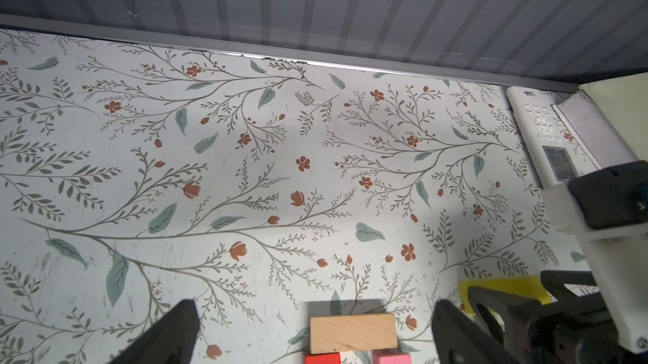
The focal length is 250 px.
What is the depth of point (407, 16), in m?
0.35
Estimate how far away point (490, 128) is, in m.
0.36
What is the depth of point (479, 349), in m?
0.07
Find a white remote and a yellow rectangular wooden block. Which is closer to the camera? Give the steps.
White remote: at (559, 158), depth ≈ 33.5 cm
Yellow rectangular wooden block: at (355, 332), depth ≈ 21.4 cm
Compare the depths: 21.4 < 33.5
Closer: yellow rectangular wooden block
